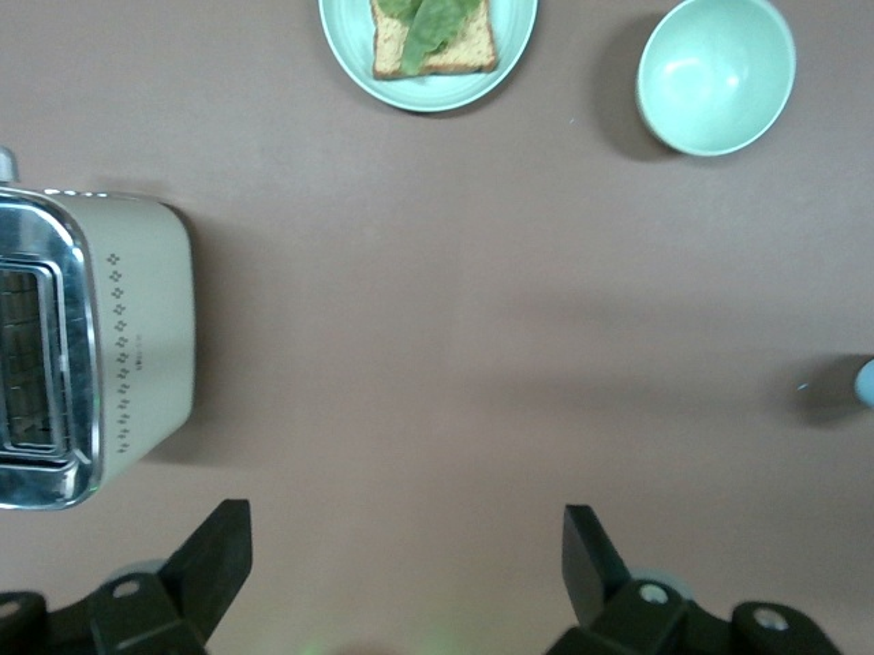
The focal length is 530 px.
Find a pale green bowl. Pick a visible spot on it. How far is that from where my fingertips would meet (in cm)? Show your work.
Where the fingertips would meet: at (408, 533), depth ~ 16.4 cm
Pale green bowl: at (717, 62), depth ~ 49.4 cm
Ahead = object depth - fingertip depth = 49.4 - 16.4 = 33.0 cm
Right of the fingertips ~ 27.1 cm
Down from the fingertips ~ -31.8 cm
Distance = sqrt(ahead**2 + right**2 + down**2) = sqrt(33.0**2 + 27.1**2 + (-31.8)**2) = 53.2 cm
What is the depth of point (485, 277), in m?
0.553
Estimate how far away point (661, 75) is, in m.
0.498
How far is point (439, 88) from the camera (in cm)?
50.5
